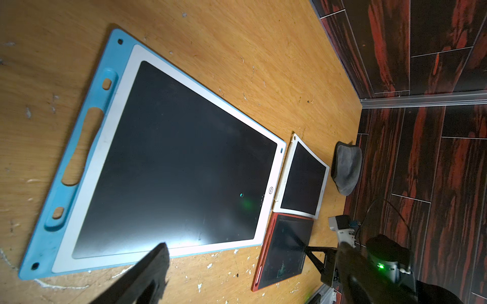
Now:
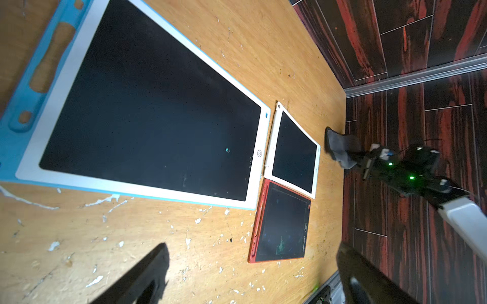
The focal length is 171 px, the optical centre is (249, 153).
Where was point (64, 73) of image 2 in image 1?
[94, 162]
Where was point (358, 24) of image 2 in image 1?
[389, 45]
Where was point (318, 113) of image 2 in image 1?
[331, 133]
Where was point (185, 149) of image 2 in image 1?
[202, 204]
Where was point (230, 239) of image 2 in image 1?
[237, 274]
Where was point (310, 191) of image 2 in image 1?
[313, 213]
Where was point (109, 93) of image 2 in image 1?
[135, 170]
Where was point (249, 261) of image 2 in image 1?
[252, 289]
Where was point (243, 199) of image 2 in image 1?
[252, 237]
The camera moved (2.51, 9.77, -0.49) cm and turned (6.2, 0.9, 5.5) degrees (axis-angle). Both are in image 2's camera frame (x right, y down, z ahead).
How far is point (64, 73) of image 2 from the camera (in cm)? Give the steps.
Match in image 1: (94, 162)
Lens distortion: small
Corrected for the turn = (94, 162) rotated by (-6.2, -0.9, -5.5) degrees = (89, 196)
Disparity in y = 196 - 73 = 123 px
Pixels from centre = 196 - 153 = 43 px
Depth = (focal length * move down - pixels from centre * move ahead) / disparity = (171 * 9.77 - 43 * (-0.49)) / 123 = (1670.67 - (-21.07)) / 123 = 1691.74 / 123 = 13.8 cm
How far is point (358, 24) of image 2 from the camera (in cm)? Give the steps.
Match in image 1: (389, 45)
Lens distortion: small, but non-square pixels can throw off triangulation
Depth by eye ≈ 50.1 cm
